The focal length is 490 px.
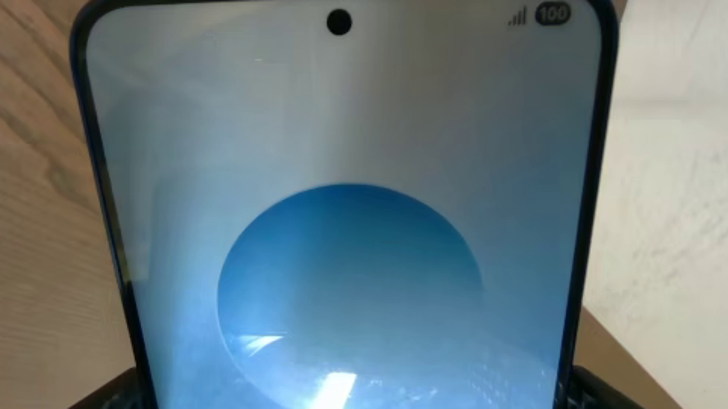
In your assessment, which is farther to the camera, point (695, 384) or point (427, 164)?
point (695, 384)

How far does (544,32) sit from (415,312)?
4.6 cm

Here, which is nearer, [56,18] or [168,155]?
[168,155]

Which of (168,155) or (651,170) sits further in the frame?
(651,170)

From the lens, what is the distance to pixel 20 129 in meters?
0.175

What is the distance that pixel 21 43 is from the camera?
0.510ft

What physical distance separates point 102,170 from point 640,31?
0.414 m

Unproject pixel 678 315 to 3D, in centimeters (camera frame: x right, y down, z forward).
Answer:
(39.7, 14.1, 62.5)

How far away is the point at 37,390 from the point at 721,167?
52.3 centimetres

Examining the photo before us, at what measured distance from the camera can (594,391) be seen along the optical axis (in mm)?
79

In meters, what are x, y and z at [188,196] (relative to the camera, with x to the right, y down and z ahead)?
(-0.028, -0.001, 0.076)

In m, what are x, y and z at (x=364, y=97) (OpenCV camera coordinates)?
(0.000, -0.015, 0.072)

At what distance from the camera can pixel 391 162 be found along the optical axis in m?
0.074

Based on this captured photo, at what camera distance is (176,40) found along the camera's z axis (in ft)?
0.227

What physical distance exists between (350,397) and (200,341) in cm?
2.8

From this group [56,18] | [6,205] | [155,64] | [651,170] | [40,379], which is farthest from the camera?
[651,170]

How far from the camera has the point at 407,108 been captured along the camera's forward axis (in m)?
0.072

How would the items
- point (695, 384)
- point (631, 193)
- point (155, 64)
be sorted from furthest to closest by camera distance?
point (695, 384) → point (631, 193) → point (155, 64)

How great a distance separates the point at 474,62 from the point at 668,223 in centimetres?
53.7

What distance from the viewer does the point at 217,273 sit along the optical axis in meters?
0.080

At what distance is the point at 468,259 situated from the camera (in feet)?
0.256

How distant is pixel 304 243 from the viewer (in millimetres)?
78

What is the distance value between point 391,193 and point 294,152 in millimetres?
16
